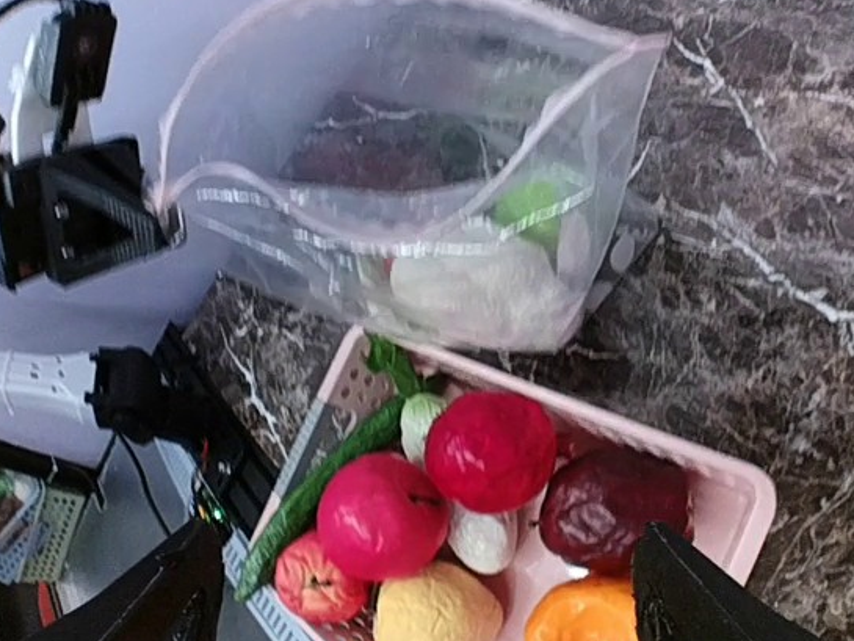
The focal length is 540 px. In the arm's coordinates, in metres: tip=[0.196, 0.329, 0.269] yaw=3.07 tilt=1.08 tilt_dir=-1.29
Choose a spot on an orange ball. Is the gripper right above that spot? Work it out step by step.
Orange ball: at (585, 619)
Spot straight below the gripper: (659, 547)
Gap right in the picture ≈ -0.032 m
Gap up in the picture ≈ -0.034 m
Picture right, in the arm's axes = (cos(yaw), sin(yaw)) = (cos(3.07), sin(3.07)) = (-0.997, 0.072)
Picture up, in the arm's axes = (-sin(yaw), cos(yaw)) = (-0.072, -0.997)
Move = gap right × picture right + gap up × picture up = -0.032 × (-0.997, 0.072) + (-0.034) × (-0.072, -0.997) = (0.034, 0.032) m
Goal = tip + move = (0.196, 0.329) + (0.034, 0.032) = (0.230, 0.361) m
Distance to move = √(0.034² + 0.032²) = 0.047 m
Lined up (within 0.02 m)? 0.047 ≥ 0.02, so no
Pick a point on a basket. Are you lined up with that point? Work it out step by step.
Basket: at (720, 510)
Spot straight below the gripper: (659, 547)
Gap right in the picture ≈ 0.041 m
Gap up in the picture ≈ 0.016 m
Picture right, in the arm's axes = (cos(yaw), sin(yaw)) = (cos(3.07), sin(3.07)) = (-0.997, 0.072)
Picture up, in the arm's axes = (-sin(yaw), cos(yaw)) = (-0.072, -0.997)
Move = gap right × picture right + gap up × picture up = 0.041 × (-0.997, 0.072) + 0.016 × (-0.072, -0.997) = (-0.042, -0.013) m
Goal = tip + move = (0.196, 0.329) + (-0.042, -0.013) = (0.154, 0.316) m
Distance to move = √((-0.042)² + (-0.013)²) = 0.044 m
Lined up (within 0.02 m)? 0.044 ≥ 0.02, so no
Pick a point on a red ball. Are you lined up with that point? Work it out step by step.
Red ball: at (491, 447)
Spot straight below the gripper: (659, 547)
Gap right in the picture ≈ -0.063 m
Gap up in the picture ≈ 0.061 m
Picture right, in the arm's axes = (cos(yaw), sin(yaw)) = (cos(3.07), sin(3.07)) = (-0.997, 0.072)
Picture up, in the arm's axes = (-sin(yaw), cos(yaw)) = (-0.072, -0.997)
Move = gap right × picture right + gap up × picture up = -0.063 × (-0.997, 0.072) + 0.061 × (-0.072, -0.997) = (0.058, -0.065) m
Goal = tip + move = (0.196, 0.329) + (0.058, -0.065) = (0.254, 0.264) m
Distance to move = √(0.058² + (-0.065)²) = 0.087 m
Lined up (within 0.02 m)? 0.087 ≥ 0.02, so no
